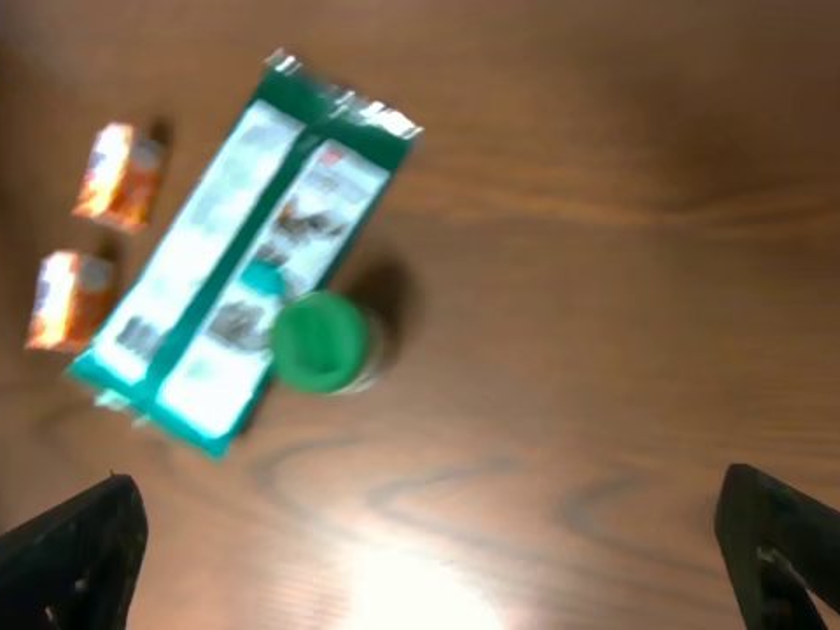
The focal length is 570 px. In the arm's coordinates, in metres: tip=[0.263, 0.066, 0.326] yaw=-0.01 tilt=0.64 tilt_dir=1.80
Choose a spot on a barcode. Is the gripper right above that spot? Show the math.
Barcode: at (139, 338)
Where the gripper would land: (501, 447)
Error right in the picture ≈ -0.275 m
Error up in the picture ≈ 0.079 m
Picture right, in the arm's axes = (cos(yaw), sin(yaw)) = (cos(-0.01), sin(-0.01)) = (1.000, -0.010)
Picture up, in the arm's axes = (-sin(yaw), cos(yaw)) = (0.010, 1.000)
Move = error right × picture right + error up × picture up = -0.275 × (1.000, -0.010) + 0.079 × (0.010, 1.000) = (-0.274, 0.082) m
Goal = tip + move = (0.263, 0.066) + (-0.274, 0.082) = (-0.011, 0.148) m
Length of the move = √((-0.274)² + 0.082²) = 0.286 m
Lined up (within 0.02 m)? 0.286 ≥ 0.02, so no
